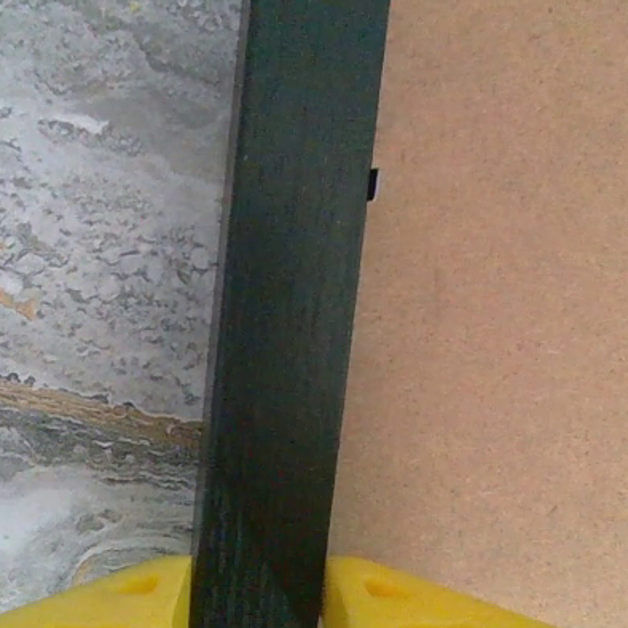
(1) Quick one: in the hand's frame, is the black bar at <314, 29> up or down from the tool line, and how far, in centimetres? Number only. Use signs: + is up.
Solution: 7.5
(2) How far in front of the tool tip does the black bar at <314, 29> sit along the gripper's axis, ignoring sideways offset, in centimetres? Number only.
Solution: 1.8
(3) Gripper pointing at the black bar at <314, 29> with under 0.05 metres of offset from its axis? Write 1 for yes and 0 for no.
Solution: 0
